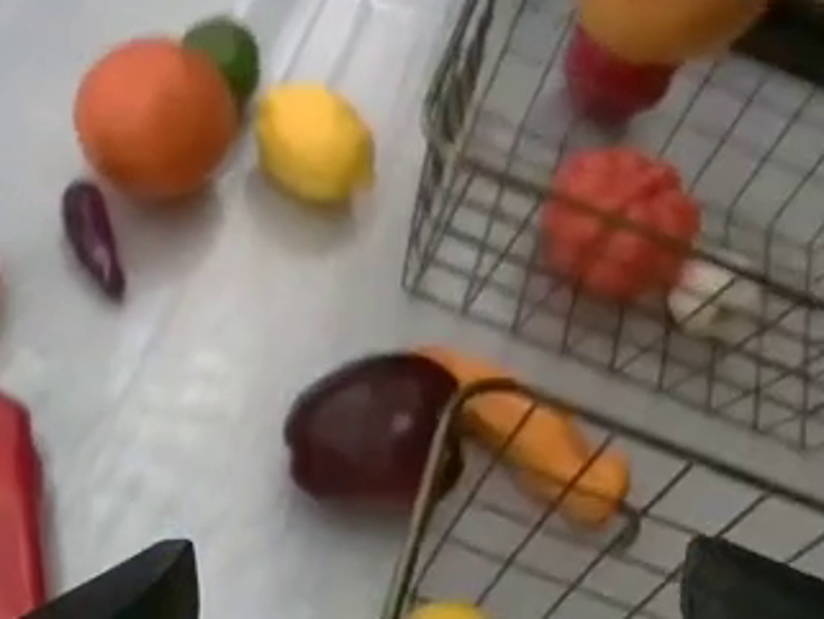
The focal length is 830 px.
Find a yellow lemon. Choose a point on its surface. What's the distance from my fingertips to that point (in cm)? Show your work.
Where the fingertips would meet: pixel (441, 583), depth ≈ 11.0 cm
Yellow lemon: pixel (314, 134), depth ≈ 41.6 cm
Ahead = object depth - fingertip depth = 41.6 - 11.0 = 30.6 cm
Right of the fingertips ≈ -3.5 cm
Down from the fingertips ≈ -17.0 cm
Distance = sqrt(ahead^2 + right^2 + down^2) = sqrt(30.6^2 + (-3.5)^2 + (-17.0)^2) = 35.2 cm
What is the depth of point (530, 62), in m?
0.55
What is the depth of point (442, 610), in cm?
31.8
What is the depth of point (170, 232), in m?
0.42
